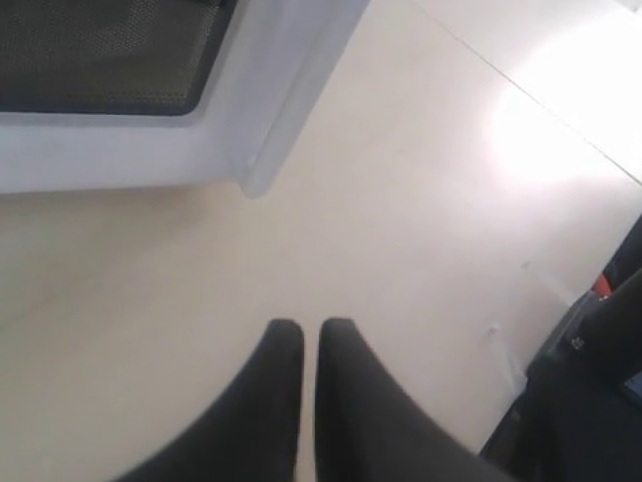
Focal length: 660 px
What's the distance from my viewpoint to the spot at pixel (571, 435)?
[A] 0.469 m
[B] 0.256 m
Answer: A
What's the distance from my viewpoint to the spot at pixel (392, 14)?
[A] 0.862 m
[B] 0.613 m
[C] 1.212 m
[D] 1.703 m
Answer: A
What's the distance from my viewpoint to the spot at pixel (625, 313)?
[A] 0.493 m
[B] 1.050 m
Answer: A
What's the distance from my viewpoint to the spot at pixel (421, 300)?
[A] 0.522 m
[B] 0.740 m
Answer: A
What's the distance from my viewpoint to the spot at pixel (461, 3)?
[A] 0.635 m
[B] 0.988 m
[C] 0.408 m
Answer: B
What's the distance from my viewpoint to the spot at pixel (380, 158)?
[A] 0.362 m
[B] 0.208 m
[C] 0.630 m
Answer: C
